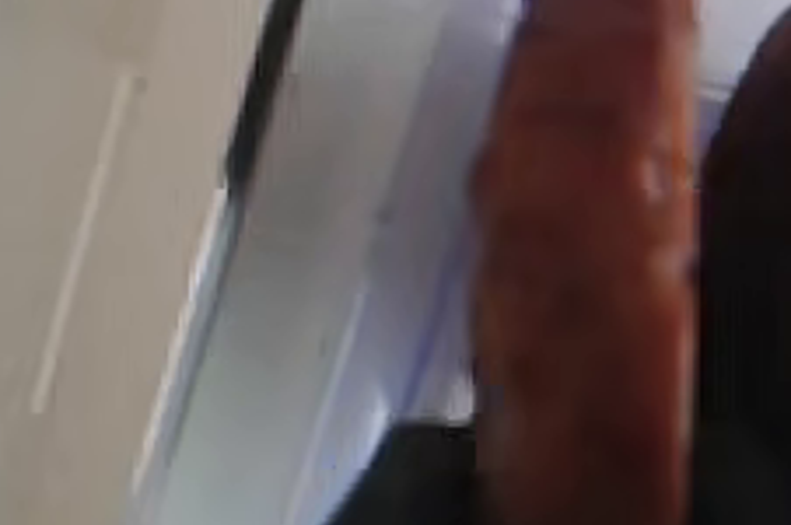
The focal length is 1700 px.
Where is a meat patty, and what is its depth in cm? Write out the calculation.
Location: (586, 148)
Edge pixels: (481, 513), (684, 519)
Size in the image = √((684 − 481)² + (519 − 513)²) = 203 px
Real size ≈ 1.2 cm
Depth = focal length × real size / size in the image = 1700 × 1.2 / 203 = 10.0 cm
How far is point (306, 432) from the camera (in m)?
0.190
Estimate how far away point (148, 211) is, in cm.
17.5
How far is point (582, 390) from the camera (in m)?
0.101
